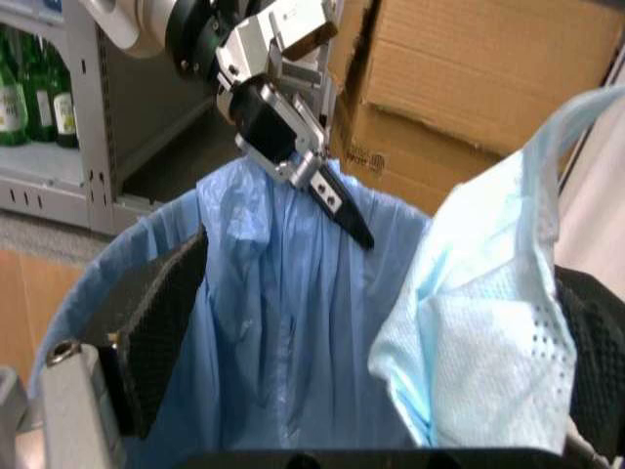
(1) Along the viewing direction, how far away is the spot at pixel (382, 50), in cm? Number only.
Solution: 50.1
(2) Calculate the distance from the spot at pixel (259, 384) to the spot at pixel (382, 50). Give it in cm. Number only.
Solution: 42.0
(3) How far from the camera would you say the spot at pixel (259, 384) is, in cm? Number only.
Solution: 28.1
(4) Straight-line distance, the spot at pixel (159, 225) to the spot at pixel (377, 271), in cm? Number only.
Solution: 16.8
